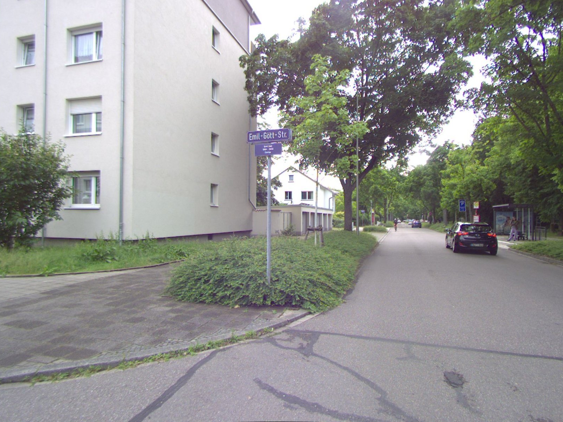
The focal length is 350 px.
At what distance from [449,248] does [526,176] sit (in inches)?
743

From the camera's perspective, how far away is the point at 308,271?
6.86 metres

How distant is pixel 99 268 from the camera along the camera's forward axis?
892cm

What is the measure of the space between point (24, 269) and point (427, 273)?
10.4m

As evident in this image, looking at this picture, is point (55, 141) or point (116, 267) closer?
point (116, 267)

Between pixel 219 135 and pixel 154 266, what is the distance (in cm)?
1148

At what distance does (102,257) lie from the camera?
397 inches

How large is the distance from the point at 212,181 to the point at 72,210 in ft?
23.3

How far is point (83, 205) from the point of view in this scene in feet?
45.1

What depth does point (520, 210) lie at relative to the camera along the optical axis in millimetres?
26694

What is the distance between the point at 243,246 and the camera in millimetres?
6836

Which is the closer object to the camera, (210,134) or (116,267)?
(116,267)

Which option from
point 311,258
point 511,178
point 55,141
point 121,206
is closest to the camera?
point 311,258

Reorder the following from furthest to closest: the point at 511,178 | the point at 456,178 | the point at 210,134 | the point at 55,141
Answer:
the point at 456,178
the point at 511,178
the point at 210,134
the point at 55,141

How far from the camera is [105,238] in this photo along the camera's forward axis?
10732mm

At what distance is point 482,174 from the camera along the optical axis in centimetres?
3282

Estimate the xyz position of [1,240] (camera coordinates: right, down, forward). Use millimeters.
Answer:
(-8725, 871, 10758)

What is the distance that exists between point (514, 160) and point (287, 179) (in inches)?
1261

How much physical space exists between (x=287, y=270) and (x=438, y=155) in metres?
57.0

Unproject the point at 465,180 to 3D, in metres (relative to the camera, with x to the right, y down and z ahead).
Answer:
(17.98, -2.89, 33.88)

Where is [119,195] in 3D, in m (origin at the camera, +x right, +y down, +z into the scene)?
(-5.99, -0.54, 12.84)

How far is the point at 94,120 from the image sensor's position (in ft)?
45.2

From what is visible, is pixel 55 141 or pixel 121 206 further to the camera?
pixel 55 141
